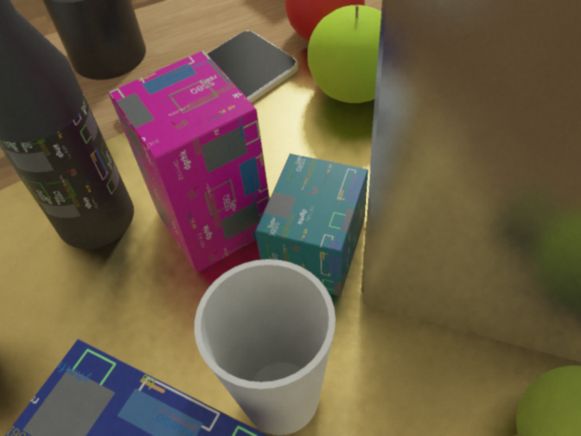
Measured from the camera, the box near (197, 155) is 0.34 m away.
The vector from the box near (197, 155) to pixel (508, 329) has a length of 0.22 m.
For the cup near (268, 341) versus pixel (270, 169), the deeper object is pixel (270, 169).
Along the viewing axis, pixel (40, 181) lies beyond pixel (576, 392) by 0.08 m.
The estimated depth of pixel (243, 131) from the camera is 0.35 m.
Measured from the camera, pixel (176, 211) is 0.36 m away.
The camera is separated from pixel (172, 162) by 0.33 m.
